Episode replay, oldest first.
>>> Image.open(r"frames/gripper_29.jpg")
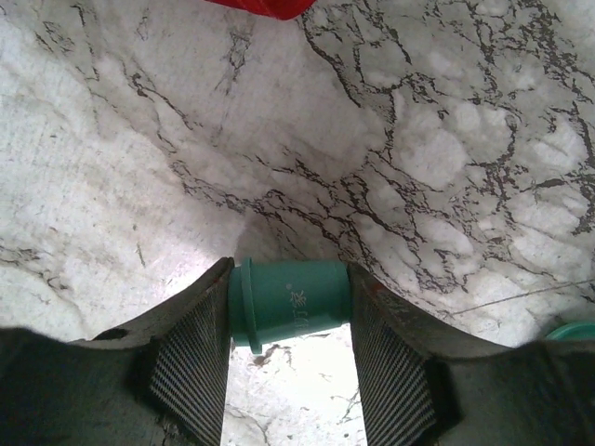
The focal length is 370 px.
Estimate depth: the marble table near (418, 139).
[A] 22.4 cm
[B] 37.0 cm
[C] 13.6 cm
[C]

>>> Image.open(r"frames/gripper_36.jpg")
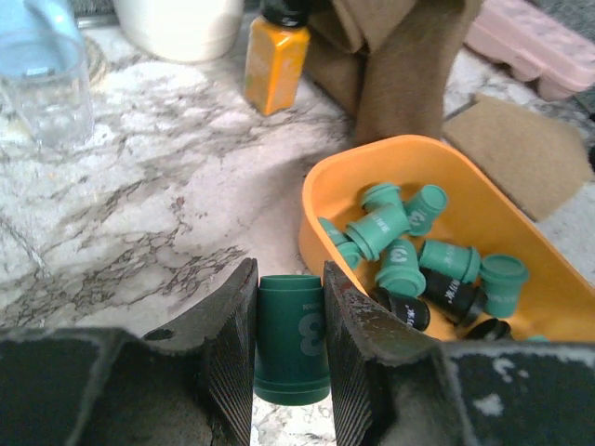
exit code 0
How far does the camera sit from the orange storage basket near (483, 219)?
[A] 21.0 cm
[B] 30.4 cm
[B]

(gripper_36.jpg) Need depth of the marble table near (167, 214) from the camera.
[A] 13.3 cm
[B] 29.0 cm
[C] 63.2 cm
[B]

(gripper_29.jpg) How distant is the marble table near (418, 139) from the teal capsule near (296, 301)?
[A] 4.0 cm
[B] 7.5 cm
[B]

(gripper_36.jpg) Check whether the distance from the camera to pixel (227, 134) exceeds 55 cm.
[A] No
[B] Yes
[A]

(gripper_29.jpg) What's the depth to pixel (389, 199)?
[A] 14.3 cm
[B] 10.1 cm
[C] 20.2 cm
[A]

